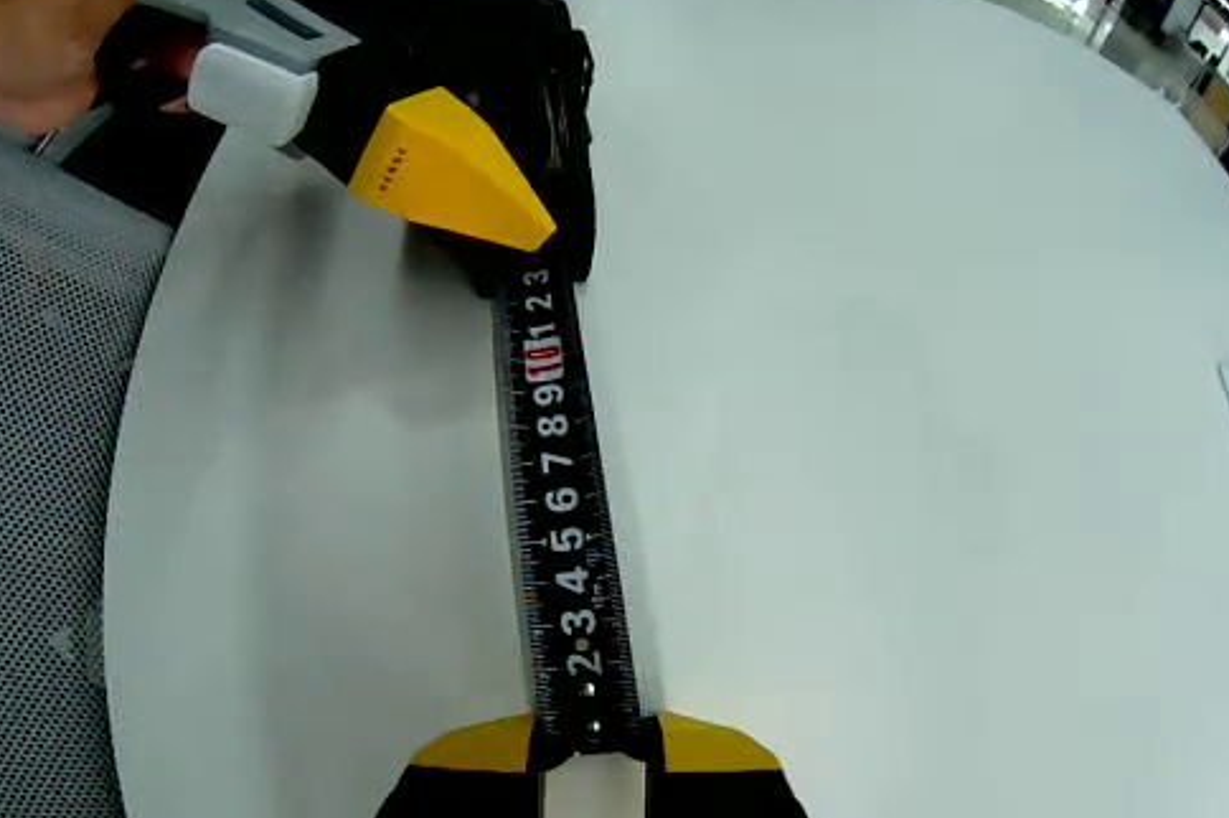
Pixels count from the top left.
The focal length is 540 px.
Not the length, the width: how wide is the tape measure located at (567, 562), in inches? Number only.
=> 0.9
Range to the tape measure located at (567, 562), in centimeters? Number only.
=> 11.6
